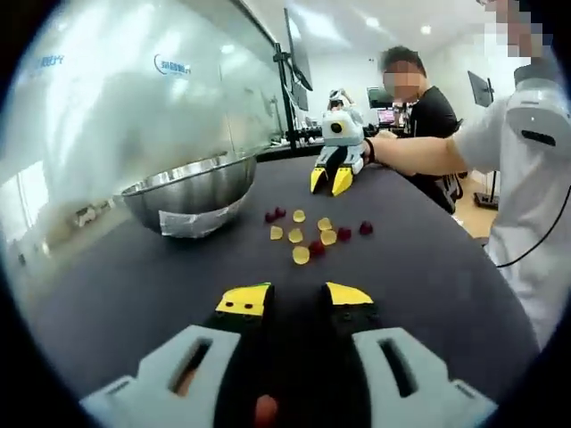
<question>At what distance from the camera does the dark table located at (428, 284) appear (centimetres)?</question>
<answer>10.5</answer>
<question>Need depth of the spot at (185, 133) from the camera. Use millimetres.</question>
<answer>720</answer>
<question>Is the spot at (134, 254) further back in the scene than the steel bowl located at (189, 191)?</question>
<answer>yes</answer>
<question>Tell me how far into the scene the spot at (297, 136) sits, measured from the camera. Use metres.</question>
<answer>1.112</answer>
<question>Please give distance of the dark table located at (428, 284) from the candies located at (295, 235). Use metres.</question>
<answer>0.142</answer>
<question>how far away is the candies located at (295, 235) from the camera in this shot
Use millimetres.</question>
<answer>204</answer>
